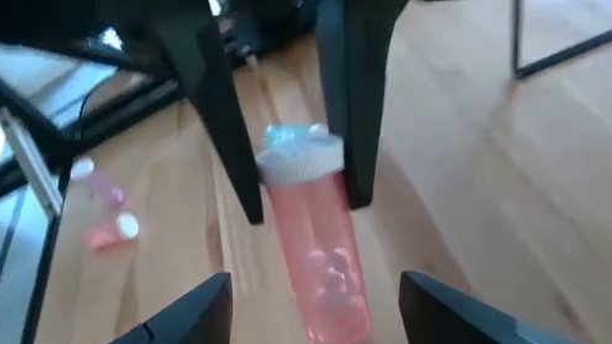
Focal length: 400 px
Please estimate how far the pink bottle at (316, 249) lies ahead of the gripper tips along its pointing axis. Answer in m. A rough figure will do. About 0.01 m along the axis.
